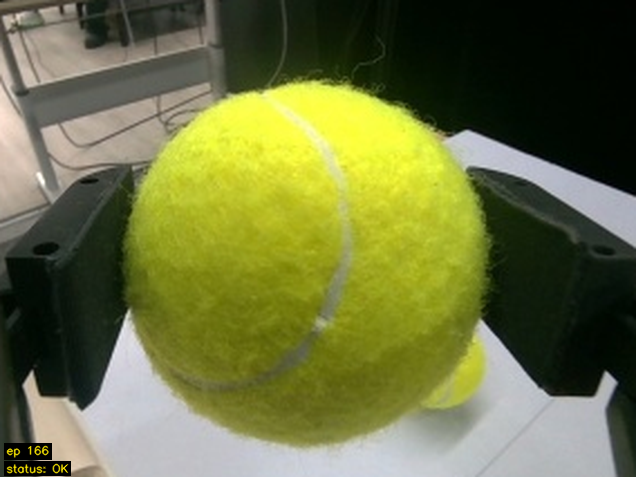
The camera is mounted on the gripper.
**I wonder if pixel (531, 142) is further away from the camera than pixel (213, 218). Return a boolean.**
True

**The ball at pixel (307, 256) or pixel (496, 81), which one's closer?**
ball at pixel (307, 256)

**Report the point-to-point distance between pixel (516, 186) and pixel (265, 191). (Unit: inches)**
2

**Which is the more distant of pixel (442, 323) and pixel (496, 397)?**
pixel (496, 397)

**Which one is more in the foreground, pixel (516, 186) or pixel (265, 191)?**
pixel (265, 191)

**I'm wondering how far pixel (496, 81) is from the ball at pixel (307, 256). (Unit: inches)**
58

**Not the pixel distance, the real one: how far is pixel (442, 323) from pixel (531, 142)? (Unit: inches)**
56

